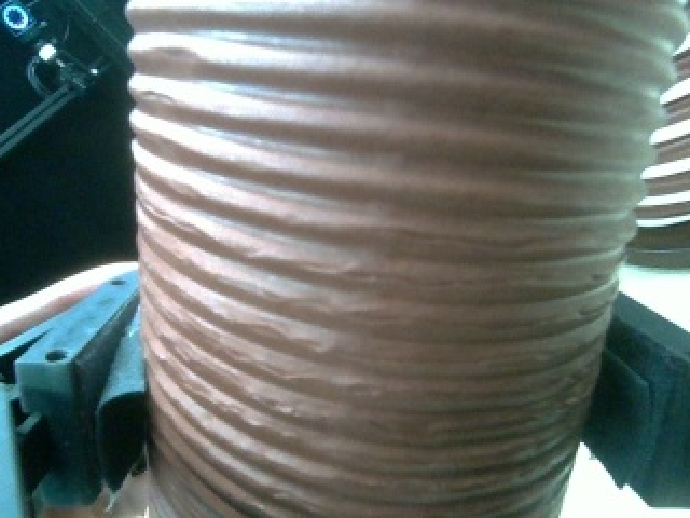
1. Is point (117, 169) nearer to the point the photo was taken from than point (479, 93)?
no
2. Please verify whether the lens is less than 92 millimetres from point (641, 244).
no
3. How far into the scene is point (550, 469), counting from the camera?
Looks like 65 millimetres.
4. i need the depth for point (678, 400)
The depth is 66 millimetres.
5. 33 millimetres: is point (326, 24) farther than that from the camera?
yes
6. Find the distance between point (85, 251) and point (326, 24).
approx 1513 millimetres
